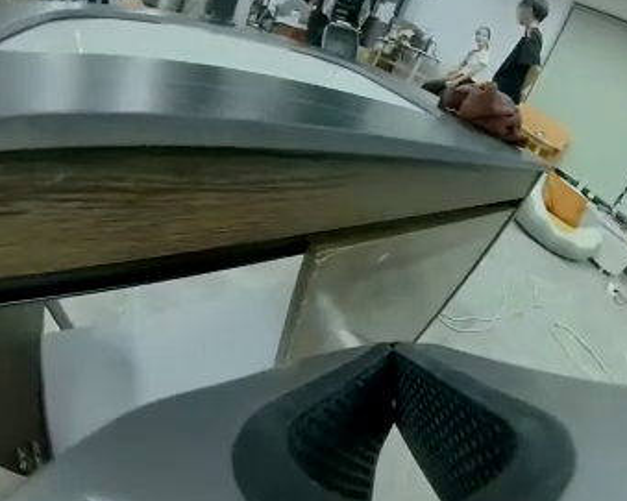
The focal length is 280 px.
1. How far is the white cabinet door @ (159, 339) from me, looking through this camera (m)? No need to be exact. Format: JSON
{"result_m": 0.6}
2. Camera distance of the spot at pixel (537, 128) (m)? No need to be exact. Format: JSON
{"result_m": 2.2}
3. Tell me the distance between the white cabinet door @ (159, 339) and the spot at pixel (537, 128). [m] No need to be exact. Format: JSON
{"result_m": 3.5}
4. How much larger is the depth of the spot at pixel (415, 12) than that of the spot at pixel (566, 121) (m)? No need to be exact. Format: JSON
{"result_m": 1.3}
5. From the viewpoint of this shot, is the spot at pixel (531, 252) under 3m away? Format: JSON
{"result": true}
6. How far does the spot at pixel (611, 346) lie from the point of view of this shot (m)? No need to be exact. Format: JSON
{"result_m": 1.1}
